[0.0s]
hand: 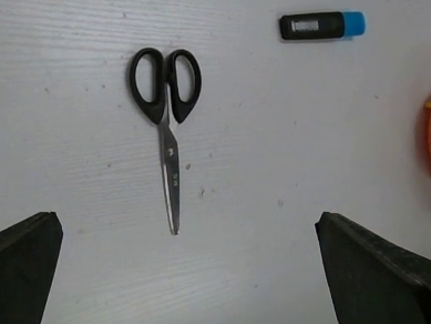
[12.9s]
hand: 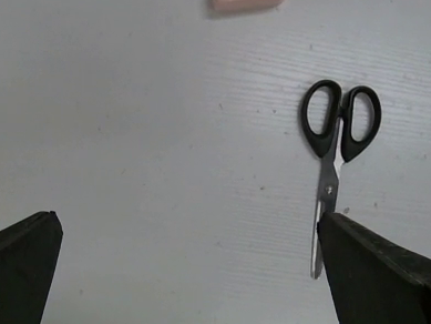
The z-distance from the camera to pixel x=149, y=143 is 34.1 centimetres.
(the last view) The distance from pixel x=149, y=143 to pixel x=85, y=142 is 5.0 centimetres.
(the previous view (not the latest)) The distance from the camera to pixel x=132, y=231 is 35.3 centimetres.
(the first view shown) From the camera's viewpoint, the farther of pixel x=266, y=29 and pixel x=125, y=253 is pixel x=266, y=29.
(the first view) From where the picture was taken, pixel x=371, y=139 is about 49.7 centimetres away.
